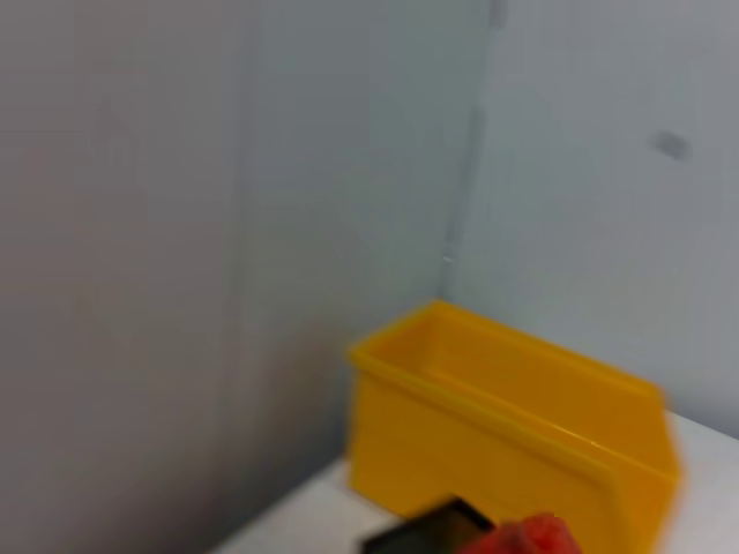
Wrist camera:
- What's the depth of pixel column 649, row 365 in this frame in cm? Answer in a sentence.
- By my estimate, pixel column 649, row 365 is 75.7 centimetres from the camera.
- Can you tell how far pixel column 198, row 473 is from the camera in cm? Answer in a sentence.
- By my estimate, pixel column 198, row 473 is 50.3 centimetres from the camera.
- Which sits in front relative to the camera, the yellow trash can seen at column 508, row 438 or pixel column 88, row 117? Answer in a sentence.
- Checking the yellow trash can seen at column 508, row 438 against pixel column 88, row 117, the one with less depth is pixel column 88, row 117.
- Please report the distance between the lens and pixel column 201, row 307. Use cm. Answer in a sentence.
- The z-distance from the camera to pixel column 201, row 307 is 44.8 centimetres.
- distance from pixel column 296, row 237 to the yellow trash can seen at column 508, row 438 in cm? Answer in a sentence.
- The distance of pixel column 296, row 237 from the yellow trash can seen at column 508, row 438 is about 20.8 centimetres.
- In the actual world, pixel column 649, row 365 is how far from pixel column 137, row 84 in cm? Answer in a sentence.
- The estimated distance from pixel column 137, row 84 to pixel column 649, row 365 is 61.1 centimetres.
